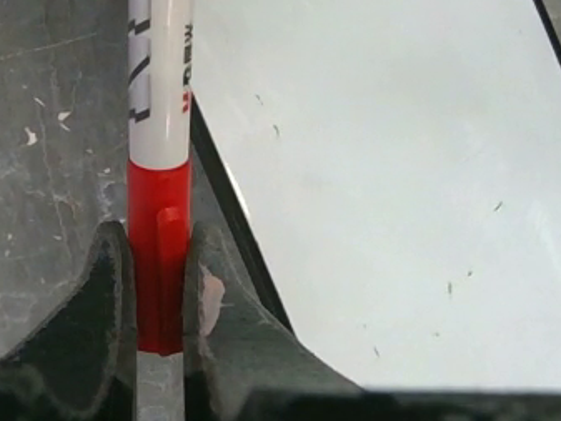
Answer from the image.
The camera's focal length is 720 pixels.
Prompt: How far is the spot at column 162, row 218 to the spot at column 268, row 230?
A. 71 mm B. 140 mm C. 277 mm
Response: B

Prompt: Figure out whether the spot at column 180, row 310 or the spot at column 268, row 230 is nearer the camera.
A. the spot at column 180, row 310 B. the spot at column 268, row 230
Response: A

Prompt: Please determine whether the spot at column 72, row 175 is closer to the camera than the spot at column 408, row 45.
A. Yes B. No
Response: B

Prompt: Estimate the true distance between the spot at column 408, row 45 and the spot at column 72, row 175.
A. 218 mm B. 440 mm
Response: A

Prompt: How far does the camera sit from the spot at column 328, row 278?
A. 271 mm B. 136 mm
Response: A

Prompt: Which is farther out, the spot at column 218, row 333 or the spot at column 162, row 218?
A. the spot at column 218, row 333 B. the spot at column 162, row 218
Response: B

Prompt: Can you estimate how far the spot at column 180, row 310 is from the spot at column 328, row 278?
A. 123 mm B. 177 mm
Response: B

